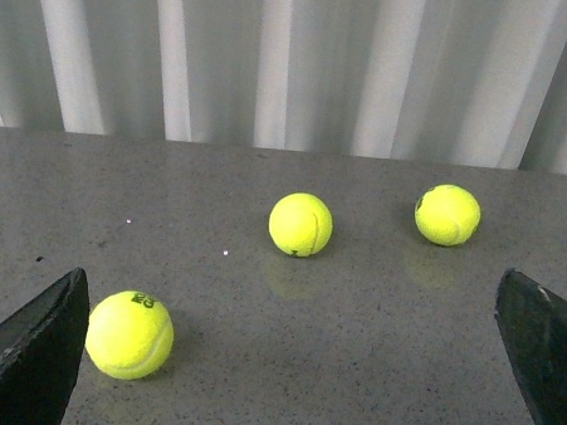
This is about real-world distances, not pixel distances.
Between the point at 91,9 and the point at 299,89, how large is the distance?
0.298 metres

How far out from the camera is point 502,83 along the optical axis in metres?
0.689

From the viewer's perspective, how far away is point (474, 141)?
0.745 m

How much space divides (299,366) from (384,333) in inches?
3.49

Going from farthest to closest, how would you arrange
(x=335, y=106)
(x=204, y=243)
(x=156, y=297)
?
(x=335, y=106)
(x=204, y=243)
(x=156, y=297)

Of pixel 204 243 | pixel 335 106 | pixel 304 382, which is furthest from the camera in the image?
pixel 335 106

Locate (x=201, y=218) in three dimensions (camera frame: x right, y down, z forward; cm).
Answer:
(-9.6, 0.6, 58.3)

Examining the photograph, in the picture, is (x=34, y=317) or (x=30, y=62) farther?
(x=30, y=62)

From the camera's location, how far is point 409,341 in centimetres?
46.1

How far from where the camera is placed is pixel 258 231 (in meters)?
0.573

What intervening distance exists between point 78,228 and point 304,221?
25.1 centimetres

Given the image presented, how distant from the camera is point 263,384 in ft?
1.330

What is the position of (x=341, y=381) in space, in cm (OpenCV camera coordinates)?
(4.6, 13.6, 41.6)

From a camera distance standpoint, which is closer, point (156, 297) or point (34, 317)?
point (34, 317)

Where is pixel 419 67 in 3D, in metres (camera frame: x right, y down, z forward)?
(0.179, -0.192, 0.668)

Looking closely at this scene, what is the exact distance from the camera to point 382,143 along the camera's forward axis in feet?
2.414

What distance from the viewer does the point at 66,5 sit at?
24.27 inches

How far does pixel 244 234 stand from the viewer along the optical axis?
22.26 inches

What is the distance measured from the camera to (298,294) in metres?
0.496

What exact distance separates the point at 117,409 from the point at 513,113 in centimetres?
61.5

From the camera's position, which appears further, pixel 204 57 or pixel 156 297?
pixel 204 57

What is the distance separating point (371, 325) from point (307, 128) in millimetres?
346

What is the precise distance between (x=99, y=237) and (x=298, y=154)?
326 mm
